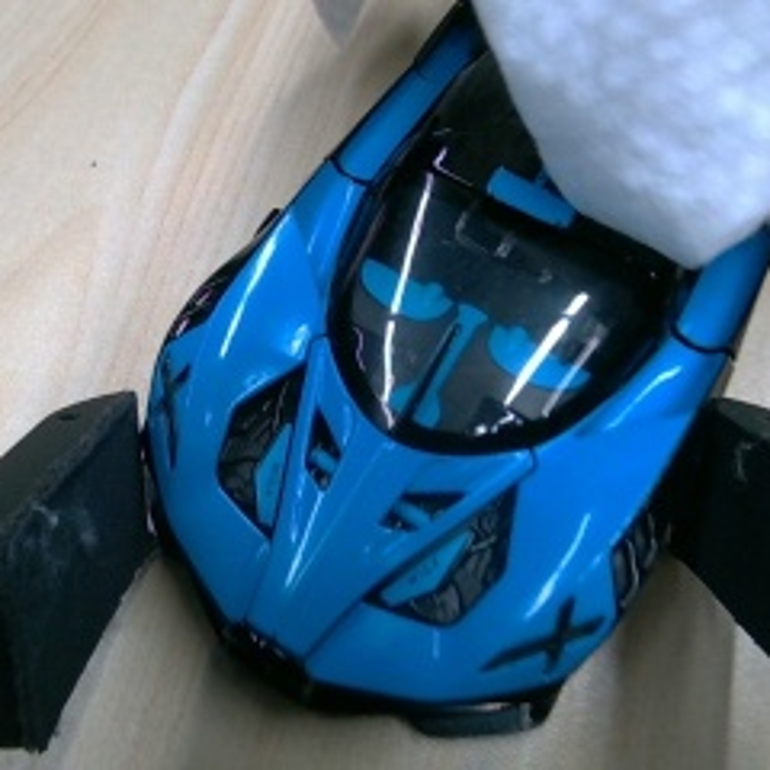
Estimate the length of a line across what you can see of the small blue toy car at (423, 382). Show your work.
Real size ≈ 5.8 cm
Opposite edges: (242, 250), (656, 553)
Apparent size = sqrt((656 - 242)^2 + (553 - 250)^2) = 513 px
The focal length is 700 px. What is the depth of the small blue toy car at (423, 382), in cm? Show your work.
Depth = focal length * real size / apparent size = 700 * 5.8 / 513 = 7.9 cm
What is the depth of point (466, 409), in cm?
7.7
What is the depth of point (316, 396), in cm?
7.8
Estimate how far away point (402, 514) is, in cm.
7.5
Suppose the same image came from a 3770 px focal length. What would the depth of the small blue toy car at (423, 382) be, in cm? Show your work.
Depth = focal length * real size / apparent size = 3770 * 5.8 / 513 = 42.6 cm
